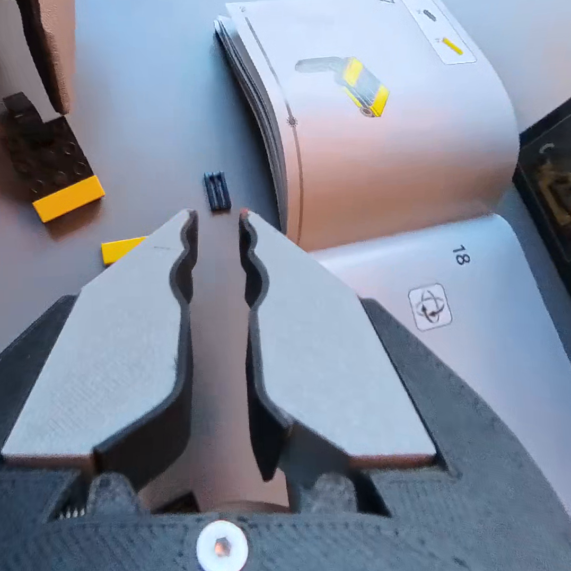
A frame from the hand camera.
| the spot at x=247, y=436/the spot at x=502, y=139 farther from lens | the spot at x=502, y=139 |
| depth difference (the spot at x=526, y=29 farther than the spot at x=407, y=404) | 17 centimeters |
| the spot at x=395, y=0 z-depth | 19 centimeters |
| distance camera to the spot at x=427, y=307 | 18 centimeters |
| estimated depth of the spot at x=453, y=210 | 19 centimeters |
